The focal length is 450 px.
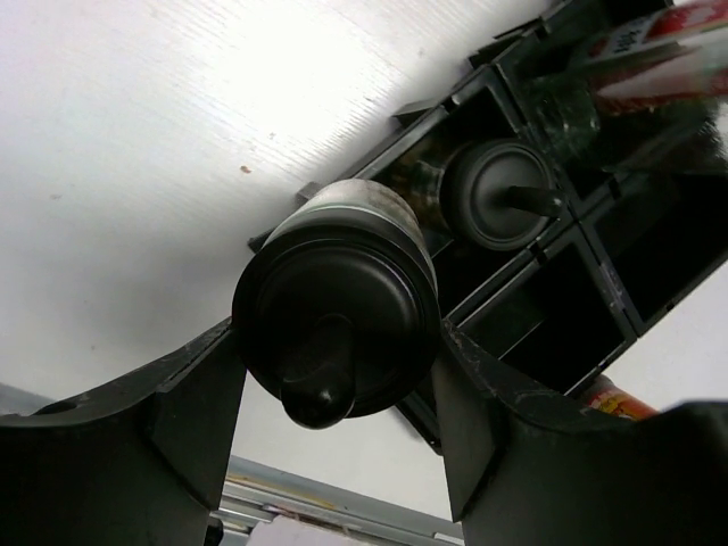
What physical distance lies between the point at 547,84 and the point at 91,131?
0.31 meters

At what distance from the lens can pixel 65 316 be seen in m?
0.30

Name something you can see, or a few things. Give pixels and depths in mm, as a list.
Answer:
- bottle (336, 324): 119 mm

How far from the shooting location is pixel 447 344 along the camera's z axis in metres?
0.12

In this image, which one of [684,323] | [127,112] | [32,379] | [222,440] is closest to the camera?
[222,440]

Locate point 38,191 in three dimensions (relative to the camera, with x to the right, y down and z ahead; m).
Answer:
(-0.200, -0.054, 0.278)

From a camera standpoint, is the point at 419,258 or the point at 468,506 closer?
the point at 468,506

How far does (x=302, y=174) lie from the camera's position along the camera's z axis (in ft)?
1.05

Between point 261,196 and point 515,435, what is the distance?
277 mm

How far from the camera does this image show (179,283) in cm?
31.6

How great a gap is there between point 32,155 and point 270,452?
273 mm

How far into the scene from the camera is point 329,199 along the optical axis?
16.6cm

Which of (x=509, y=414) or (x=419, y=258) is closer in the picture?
(x=509, y=414)

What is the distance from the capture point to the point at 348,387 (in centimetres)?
9.6

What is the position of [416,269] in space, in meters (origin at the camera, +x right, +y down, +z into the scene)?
(0.017, -0.002, 0.126)

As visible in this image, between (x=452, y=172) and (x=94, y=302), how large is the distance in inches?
9.84

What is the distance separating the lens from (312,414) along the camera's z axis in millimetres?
94

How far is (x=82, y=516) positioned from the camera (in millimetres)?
64
